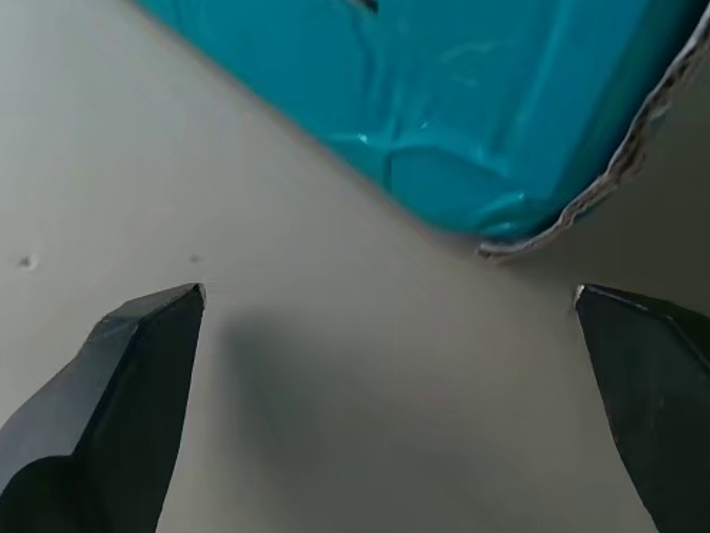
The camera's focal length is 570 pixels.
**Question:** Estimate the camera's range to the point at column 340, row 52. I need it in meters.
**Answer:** 0.090 meters

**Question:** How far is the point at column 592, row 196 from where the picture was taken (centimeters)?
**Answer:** 8.5 centimeters

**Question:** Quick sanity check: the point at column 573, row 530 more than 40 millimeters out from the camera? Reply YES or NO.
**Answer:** YES

